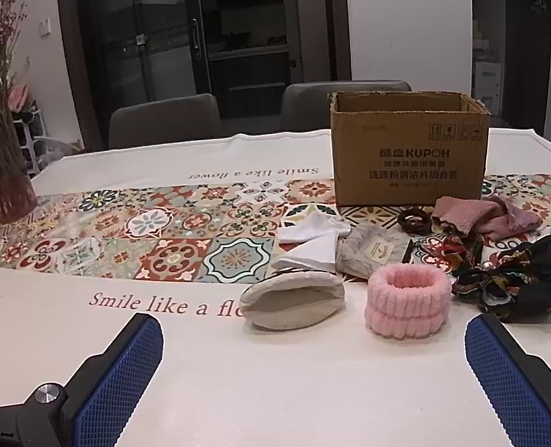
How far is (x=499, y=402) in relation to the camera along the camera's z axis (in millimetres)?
78

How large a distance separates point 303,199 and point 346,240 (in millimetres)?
185

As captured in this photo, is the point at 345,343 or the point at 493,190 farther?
the point at 493,190

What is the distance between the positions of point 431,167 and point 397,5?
1.306m

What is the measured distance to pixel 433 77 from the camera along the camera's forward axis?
1.534 metres

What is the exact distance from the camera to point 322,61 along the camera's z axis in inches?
67.37

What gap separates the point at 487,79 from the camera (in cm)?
316.8

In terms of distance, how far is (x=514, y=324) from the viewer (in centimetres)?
31.3

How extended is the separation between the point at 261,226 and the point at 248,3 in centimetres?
364.0

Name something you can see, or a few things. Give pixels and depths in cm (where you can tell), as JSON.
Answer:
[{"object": "beige pouch", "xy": [290, 301], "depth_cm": 37.1}, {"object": "glass vase", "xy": [1, 170]}, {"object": "worktop", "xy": [307, 428], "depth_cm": 26.8}, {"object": "pink cloth", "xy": [486, 215], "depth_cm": 44.9}, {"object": "cardboard box", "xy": [409, 153], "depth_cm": 49.6}, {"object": "dark hair tie", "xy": [414, 219]}]

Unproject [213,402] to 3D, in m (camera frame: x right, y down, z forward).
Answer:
(-0.059, 0.160, 0.300)

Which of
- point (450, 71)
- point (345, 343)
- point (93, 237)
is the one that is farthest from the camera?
point (450, 71)

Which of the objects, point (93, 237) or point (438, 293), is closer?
point (438, 293)

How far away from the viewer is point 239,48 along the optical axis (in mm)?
3678

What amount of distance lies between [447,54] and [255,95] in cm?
243.9

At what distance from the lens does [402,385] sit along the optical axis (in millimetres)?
288

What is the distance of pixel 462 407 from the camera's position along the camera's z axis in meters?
0.252

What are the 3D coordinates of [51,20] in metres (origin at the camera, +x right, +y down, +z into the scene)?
(-1.350, -1.151, 1.611)
